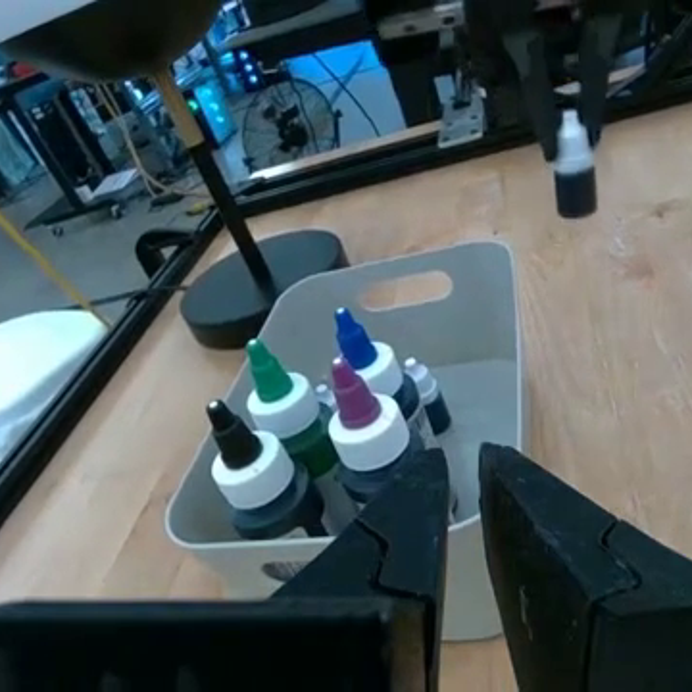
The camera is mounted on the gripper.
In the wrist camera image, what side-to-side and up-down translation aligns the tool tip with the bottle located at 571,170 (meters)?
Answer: You'd go 0.067 m right and 0.037 m up.
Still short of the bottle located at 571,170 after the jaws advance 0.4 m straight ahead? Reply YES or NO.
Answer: NO
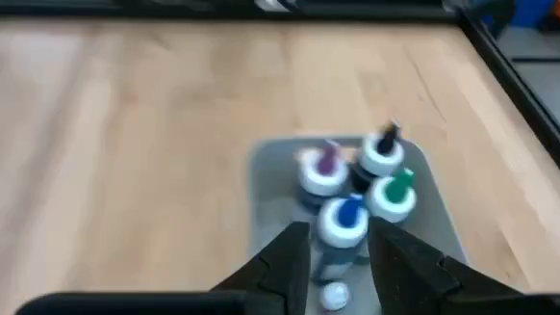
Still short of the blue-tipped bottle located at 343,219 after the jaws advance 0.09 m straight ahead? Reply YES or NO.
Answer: NO
